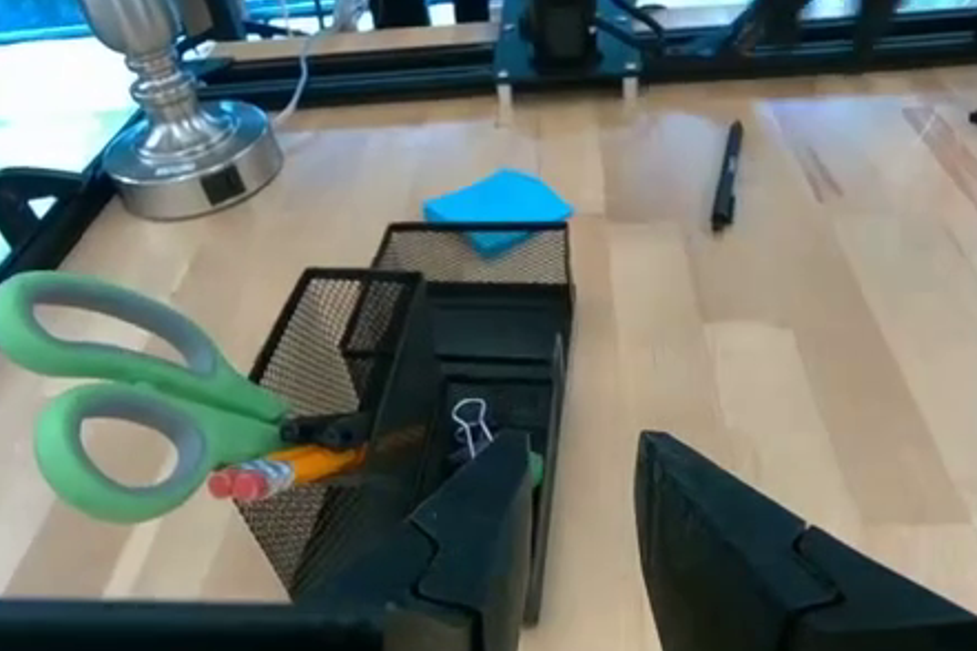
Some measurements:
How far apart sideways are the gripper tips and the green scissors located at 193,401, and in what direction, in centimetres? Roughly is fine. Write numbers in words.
left: eleven centimetres

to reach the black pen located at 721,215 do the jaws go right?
yes

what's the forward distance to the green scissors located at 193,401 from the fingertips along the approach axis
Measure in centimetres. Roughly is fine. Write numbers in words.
ten centimetres

